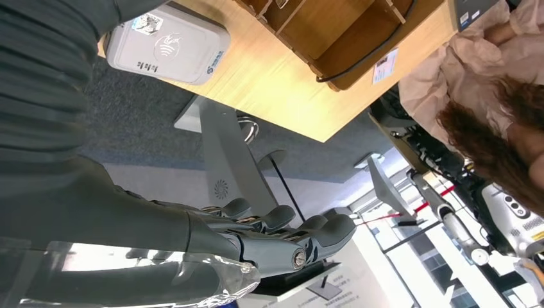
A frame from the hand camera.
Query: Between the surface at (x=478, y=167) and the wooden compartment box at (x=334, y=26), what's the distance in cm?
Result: Roughly 78.9 centimeters
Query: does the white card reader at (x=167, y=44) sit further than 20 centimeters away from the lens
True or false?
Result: True
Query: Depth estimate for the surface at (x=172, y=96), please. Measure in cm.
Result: Roughly 144.2 centimeters
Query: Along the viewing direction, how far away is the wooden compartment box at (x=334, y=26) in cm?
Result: Roughly 33.8 centimeters
